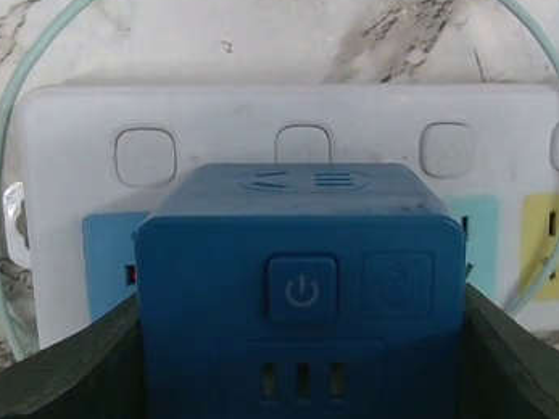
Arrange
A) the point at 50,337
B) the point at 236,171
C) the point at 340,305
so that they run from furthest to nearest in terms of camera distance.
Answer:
the point at 50,337 → the point at 236,171 → the point at 340,305

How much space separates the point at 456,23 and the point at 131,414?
0.158m

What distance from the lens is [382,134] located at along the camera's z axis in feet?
0.584

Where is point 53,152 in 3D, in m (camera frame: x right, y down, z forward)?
(-0.060, -0.015, 0.177)

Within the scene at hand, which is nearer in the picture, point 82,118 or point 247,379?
point 247,379

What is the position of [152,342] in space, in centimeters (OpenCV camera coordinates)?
(-2.2, 2.4, 11.5)

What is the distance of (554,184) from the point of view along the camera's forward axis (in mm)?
186

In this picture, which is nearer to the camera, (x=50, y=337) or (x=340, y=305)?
(x=340, y=305)

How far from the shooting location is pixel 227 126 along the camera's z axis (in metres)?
0.175

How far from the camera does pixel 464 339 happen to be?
0.382 feet

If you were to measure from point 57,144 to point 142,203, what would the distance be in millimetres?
27

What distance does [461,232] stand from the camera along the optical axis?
0.362 feet

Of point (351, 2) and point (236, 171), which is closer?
point (236, 171)

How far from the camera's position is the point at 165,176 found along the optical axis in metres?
0.177

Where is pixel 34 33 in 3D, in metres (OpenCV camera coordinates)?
(-0.070, -0.051, 0.190)

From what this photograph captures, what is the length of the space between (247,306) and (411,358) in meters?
0.031

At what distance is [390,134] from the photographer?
178 millimetres

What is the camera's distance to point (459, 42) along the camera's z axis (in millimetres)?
205

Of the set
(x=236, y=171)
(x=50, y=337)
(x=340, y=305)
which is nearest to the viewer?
(x=340, y=305)

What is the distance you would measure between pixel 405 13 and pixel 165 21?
75 millimetres

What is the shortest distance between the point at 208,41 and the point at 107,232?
6.6cm

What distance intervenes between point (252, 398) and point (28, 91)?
0.124m

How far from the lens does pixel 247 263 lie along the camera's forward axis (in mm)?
111
